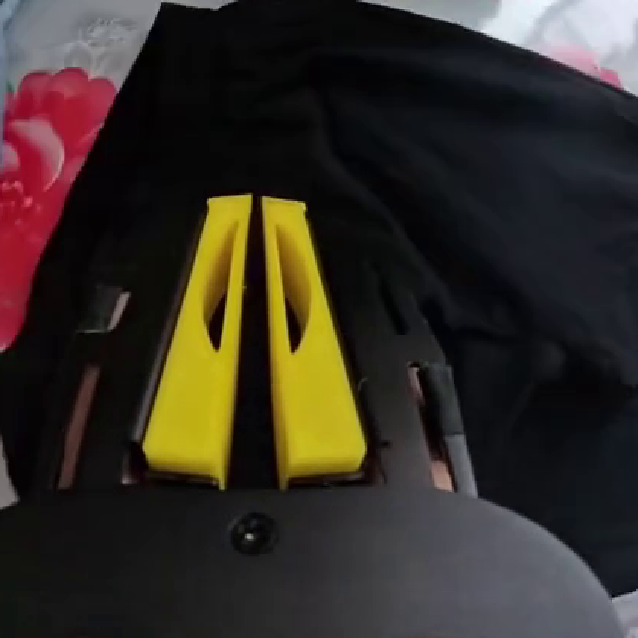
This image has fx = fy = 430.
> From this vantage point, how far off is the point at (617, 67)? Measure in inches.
I'd say 16.8in.
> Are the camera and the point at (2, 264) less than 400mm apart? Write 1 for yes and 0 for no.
1
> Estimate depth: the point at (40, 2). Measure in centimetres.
Approximately 24.6cm.
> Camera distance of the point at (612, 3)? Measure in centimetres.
Around 46.2cm.
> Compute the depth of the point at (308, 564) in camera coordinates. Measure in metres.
Approximately 0.054m.
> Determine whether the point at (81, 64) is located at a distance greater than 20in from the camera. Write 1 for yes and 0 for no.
0
